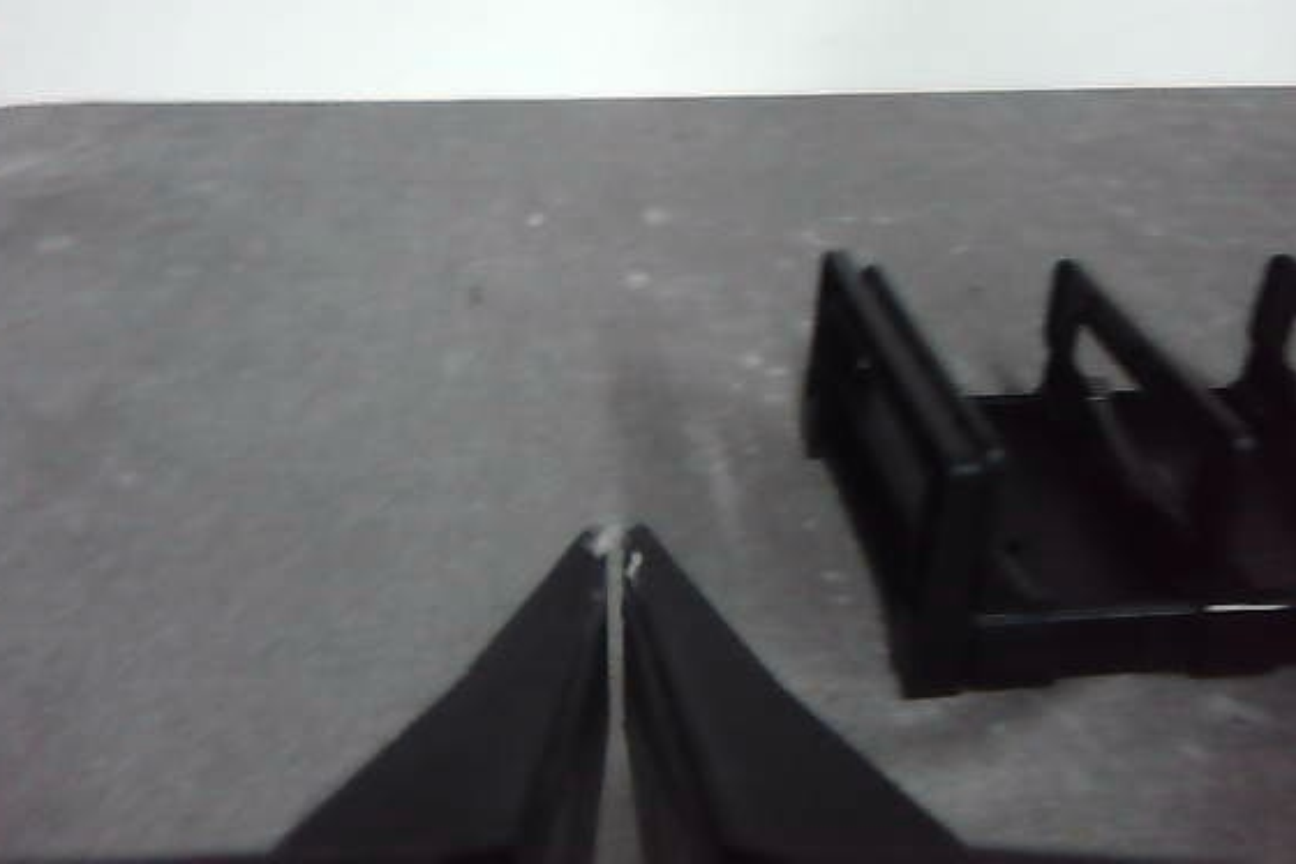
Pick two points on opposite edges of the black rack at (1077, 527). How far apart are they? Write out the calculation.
Actual span ≈ 13.3 cm
Opposite edges: (1070, 262), (1070, 673)
Span in the image = 673 - 262 = 411 px
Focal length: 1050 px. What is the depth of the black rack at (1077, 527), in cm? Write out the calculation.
Depth = focal length × actual span / span in the image = 1050 × 13.3 / 411 = 34.0 cm
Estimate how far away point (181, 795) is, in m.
0.258
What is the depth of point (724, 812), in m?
0.070
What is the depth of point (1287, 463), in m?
0.361
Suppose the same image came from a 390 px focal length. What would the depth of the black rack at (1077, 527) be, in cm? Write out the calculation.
Depth = focal length × actual span / span in the image = 390 × 13.3 / 411 = 12.6 cm
